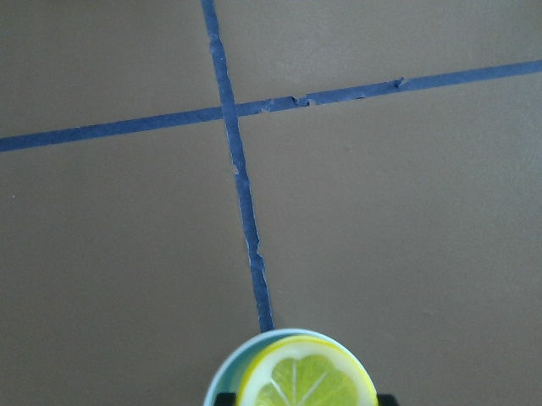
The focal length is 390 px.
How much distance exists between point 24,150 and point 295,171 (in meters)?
0.187

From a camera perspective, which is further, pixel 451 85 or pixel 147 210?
pixel 451 85

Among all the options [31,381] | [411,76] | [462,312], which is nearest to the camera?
[31,381]

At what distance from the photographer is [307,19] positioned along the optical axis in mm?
303

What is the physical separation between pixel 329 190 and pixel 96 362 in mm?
187

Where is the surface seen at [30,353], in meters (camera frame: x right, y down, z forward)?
(-0.149, 0.094, 0.241)

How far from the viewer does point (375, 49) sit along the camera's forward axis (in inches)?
11.87

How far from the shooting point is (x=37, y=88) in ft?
0.904

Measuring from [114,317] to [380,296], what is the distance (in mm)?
174

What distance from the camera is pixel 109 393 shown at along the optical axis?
239 mm

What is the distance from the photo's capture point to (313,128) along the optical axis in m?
0.285

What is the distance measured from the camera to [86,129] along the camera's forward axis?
273 millimetres

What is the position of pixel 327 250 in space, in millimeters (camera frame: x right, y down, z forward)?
(38, 33, 267)

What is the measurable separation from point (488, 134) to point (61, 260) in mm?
314

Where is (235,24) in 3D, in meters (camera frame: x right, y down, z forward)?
(-0.028, -0.135, 0.297)

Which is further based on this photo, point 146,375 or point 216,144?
point 216,144

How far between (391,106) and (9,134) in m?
0.271

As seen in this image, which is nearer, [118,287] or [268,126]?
[118,287]

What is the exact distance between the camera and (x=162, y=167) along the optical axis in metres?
0.271

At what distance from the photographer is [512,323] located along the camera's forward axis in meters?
0.266

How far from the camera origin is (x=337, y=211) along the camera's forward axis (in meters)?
0.273

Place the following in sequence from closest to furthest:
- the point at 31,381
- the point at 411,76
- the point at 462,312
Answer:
the point at 31,381 → the point at 462,312 → the point at 411,76

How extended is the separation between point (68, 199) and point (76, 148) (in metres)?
0.036
